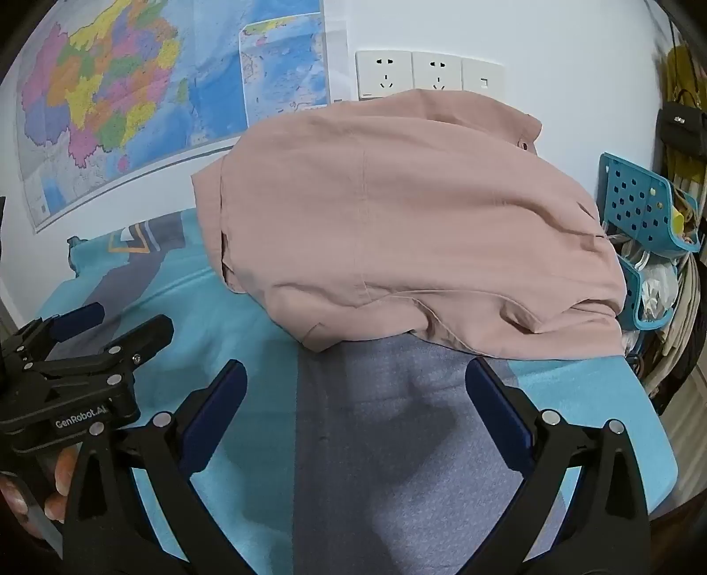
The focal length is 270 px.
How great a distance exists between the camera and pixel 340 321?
18.7 centimetres

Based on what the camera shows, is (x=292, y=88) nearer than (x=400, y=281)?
No

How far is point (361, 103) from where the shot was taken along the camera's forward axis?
0.236 meters

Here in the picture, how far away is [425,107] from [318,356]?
0.275 metres

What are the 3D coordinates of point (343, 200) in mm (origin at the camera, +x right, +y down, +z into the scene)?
(-7, -69, 195)

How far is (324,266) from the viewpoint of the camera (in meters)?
0.183

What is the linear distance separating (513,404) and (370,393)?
0.108 metres

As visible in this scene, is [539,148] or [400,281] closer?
[400,281]

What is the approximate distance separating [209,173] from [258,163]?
65 millimetres

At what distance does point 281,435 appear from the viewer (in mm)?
149

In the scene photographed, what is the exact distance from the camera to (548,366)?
0.158 metres

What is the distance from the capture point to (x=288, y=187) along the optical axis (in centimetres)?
20.9

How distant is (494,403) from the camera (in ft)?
0.276

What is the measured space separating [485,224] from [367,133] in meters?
0.121

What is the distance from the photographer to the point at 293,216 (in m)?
0.204

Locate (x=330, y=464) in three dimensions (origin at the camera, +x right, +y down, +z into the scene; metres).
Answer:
(-0.013, 0.097, 0.132)

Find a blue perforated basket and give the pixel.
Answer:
[641,204]

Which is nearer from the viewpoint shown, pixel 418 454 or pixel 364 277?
pixel 418 454
